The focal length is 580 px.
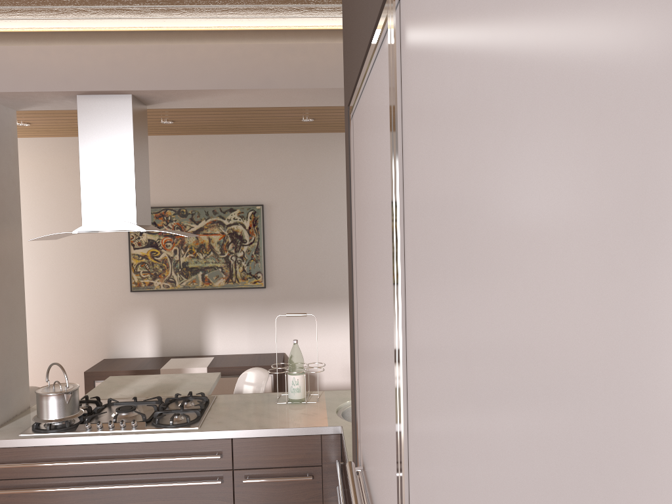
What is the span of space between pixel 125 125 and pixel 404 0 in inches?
93.6

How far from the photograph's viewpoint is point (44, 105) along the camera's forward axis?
9.34 feet

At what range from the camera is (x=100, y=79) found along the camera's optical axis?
258 centimetres

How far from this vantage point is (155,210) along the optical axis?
5.50 meters

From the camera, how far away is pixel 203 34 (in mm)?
2623

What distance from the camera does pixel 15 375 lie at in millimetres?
2878

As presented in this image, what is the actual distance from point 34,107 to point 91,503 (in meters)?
1.90

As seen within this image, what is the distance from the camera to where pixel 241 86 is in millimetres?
2613

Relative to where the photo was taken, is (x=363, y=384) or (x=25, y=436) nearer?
(x=363, y=384)

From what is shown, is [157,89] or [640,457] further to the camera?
[157,89]

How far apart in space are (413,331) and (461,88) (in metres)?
0.26

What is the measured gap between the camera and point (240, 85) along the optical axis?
2.61 metres

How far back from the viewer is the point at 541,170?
24cm

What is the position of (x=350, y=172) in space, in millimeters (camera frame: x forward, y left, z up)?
(1207, -29, 164)

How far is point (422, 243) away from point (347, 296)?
16.9ft

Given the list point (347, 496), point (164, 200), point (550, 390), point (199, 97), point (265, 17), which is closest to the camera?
point (550, 390)

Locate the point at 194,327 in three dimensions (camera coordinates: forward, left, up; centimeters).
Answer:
(557, 135, -73)

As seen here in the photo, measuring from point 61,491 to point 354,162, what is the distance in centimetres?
225

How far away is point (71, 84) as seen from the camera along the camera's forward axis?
258 centimetres

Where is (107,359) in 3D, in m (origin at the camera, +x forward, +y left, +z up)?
(5.46, 2.14, -1.01)

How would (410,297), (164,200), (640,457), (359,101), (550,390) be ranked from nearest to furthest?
(640,457), (550,390), (410,297), (359,101), (164,200)

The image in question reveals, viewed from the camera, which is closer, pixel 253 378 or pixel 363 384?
pixel 363 384

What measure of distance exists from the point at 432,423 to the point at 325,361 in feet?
17.3
